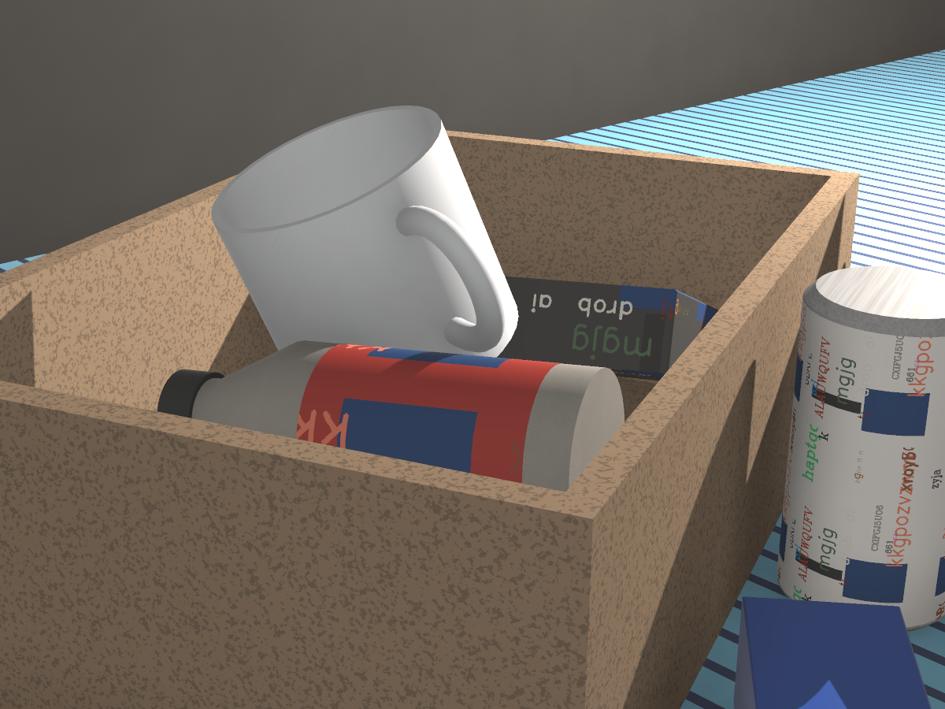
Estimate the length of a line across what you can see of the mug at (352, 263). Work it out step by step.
Physical size: about 8.7 cm
Edges: (255, 303), (478, 213)
Size in the image = sqrt((478 - 255)^2 + (303 - 213)^2) = 240 px
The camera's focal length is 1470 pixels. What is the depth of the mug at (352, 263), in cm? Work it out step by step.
Depth = focal length * physical size / size in the image = 1470 * 8.7 / 240 = 53.3 cm
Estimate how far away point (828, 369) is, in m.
0.509
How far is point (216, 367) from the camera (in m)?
0.661
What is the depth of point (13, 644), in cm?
45.9
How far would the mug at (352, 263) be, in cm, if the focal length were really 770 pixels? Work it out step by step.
Depth = focal length * physical size / size in the image = 770 * 8.7 / 240 = 27.9 cm
